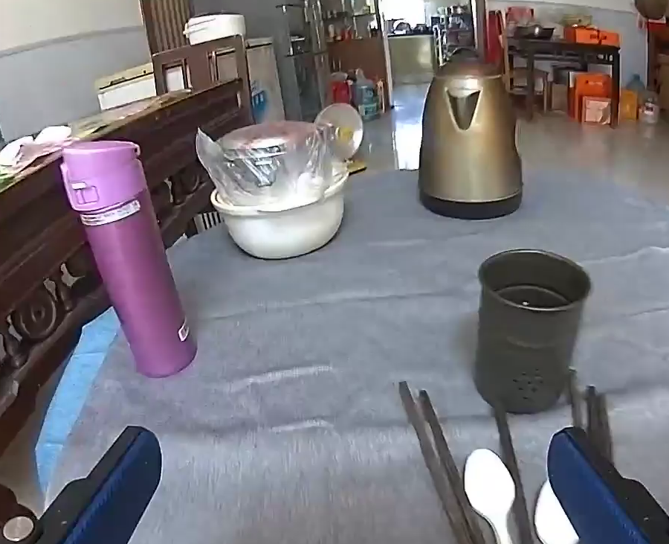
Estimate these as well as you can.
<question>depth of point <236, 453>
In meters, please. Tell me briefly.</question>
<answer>The camera sees point <236, 453> at a depth of 0.308 m.</answer>
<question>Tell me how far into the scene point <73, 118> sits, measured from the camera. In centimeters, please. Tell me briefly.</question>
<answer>The z-distance from the camera to point <73, 118> is 168.1 cm.</answer>
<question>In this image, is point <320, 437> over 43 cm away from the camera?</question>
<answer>nope</answer>
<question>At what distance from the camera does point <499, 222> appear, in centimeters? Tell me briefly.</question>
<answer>The camera sees point <499, 222> at a depth of 57.7 cm.</answer>
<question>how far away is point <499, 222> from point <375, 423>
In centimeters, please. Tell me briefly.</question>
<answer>The real-world distance between point <375, 423> and point <499, 222> is approximately 36.7 cm.</answer>
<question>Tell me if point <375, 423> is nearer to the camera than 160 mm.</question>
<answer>nope</answer>
